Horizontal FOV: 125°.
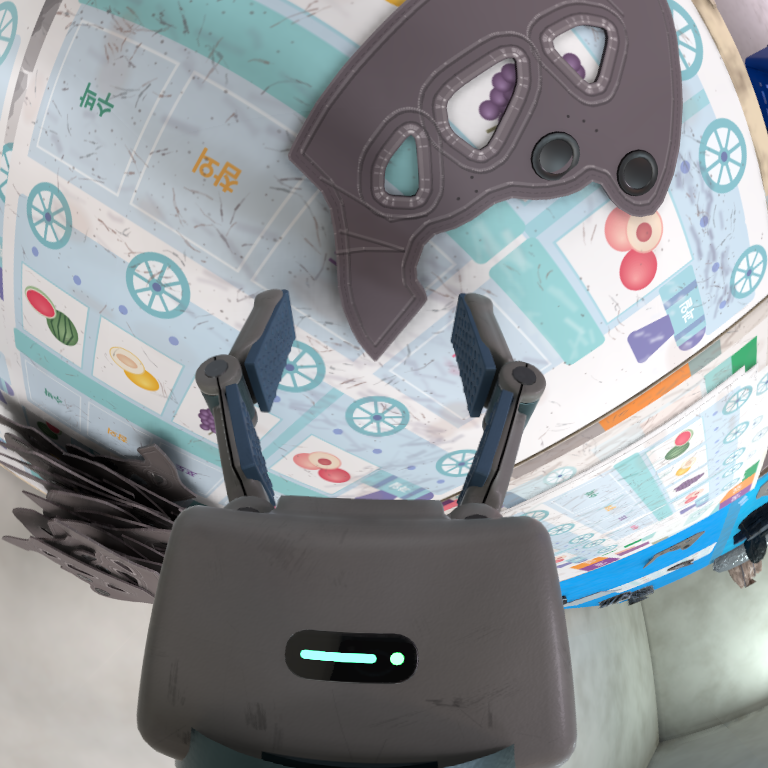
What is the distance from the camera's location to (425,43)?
8.2 cm

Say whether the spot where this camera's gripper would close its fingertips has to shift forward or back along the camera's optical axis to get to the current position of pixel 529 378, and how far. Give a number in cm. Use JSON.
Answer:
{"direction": "back", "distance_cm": 3.6}

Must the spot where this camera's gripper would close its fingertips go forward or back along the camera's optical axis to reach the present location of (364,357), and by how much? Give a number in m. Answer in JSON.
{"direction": "forward", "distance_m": 0.057}

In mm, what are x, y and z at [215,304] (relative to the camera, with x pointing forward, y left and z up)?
(165, 87, 41)

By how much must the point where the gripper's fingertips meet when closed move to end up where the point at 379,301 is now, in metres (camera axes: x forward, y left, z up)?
(0.023, -0.002, 0.016)

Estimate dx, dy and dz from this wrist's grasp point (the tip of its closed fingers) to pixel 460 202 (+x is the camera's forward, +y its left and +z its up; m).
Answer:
(-0.007, -0.035, 0.052)

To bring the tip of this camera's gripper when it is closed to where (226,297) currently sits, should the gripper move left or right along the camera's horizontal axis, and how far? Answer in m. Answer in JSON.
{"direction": "left", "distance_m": 0.075}

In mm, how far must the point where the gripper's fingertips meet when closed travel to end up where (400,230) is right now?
44

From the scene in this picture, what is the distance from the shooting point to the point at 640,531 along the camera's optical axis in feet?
1.520

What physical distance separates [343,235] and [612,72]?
136 mm

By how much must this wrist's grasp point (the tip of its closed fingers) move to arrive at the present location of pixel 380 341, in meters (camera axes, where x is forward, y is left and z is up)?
(0.037, -0.003, -0.001)

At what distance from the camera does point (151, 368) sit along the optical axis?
19.7 centimetres

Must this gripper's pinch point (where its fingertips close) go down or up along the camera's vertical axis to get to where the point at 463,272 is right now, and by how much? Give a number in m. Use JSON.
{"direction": "up", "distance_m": 0.030}

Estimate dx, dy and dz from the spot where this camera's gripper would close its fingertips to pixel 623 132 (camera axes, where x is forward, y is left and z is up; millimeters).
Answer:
(-40, -103, 82)

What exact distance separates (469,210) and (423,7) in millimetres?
86

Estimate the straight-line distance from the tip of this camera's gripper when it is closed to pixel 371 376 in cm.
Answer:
7.0

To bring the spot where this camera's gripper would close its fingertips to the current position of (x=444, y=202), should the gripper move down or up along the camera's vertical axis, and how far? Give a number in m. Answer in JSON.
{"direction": "up", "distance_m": 0.052}

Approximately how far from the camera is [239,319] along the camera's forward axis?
173 millimetres

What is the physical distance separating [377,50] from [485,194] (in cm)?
7.1

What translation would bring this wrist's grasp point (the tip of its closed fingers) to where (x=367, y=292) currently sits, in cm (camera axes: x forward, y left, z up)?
(2.0, 0.3, 2.0)
